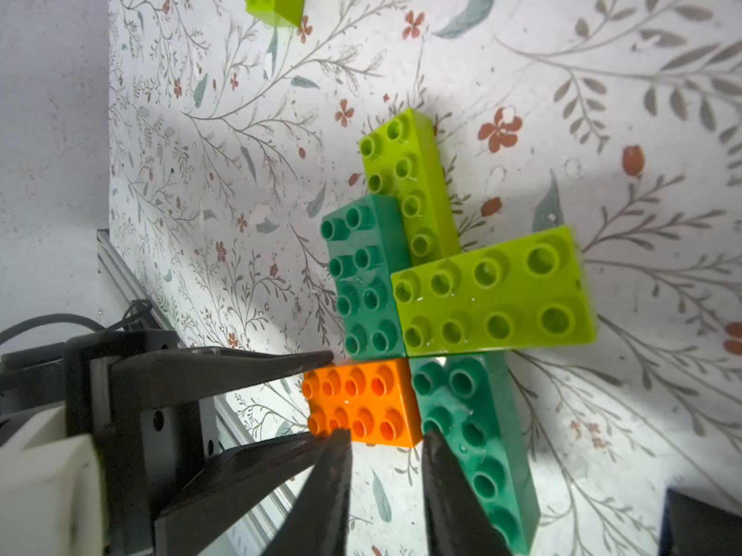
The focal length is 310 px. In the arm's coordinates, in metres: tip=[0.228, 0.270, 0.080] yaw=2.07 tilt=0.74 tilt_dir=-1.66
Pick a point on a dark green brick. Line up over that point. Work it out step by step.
Dark green brick: at (475, 432)
Where the gripper would land: (429, 415)
Offset right in the picture ≈ 0.016 m
Offset up in the picture ≈ -0.002 m
Picture right, in the arm's axes = (cos(yaw), sin(yaw)) = (cos(2.07), sin(2.07)) = (-0.479, 0.878)
Picture up, in the arm's axes = (-sin(yaw), cos(yaw)) = (-0.878, -0.479)
Move = offset right × picture right + offset up × picture up = 0.016 × (-0.479, 0.878) + (-0.002) × (-0.878, -0.479) = (-0.006, 0.015) m
Target = tip + move = (0.228, 0.270) + (-0.006, 0.015) = (0.222, 0.285) m
Distance to move = √((-0.006)² + 0.015²) = 0.016 m
Lined up already (within 0.02 m)? 0.016 < 0.02, so yes
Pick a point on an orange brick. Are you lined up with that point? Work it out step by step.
Orange brick: at (361, 399)
Where the gripper would land: (429, 415)
Offset right in the picture ≈ -0.032 m
Offset up in the picture ≈ -0.003 m
Picture right, in the arm's axes = (cos(yaw), sin(yaw)) = (cos(2.07), sin(2.07)) = (-0.479, 0.878)
Picture up, in the arm's axes = (-sin(yaw), cos(yaw)) = (-0.878, -0.479)
Move = offset right × picture right + offset up × picture up = -0.032 × (-0.479, 0.878) + (-0.003) × (-0.878, -0.479) = (0.018, -0.027) m
Target = tip + move = (0.228, 0.270) + (0.018, -0.027) = (0.246, 0.243) m
Distance to move = √(0.018² + (-0.027)²) = 0.032 m
Lined up (within 0.02 m)? 0.032 ≥ 0.02, so no
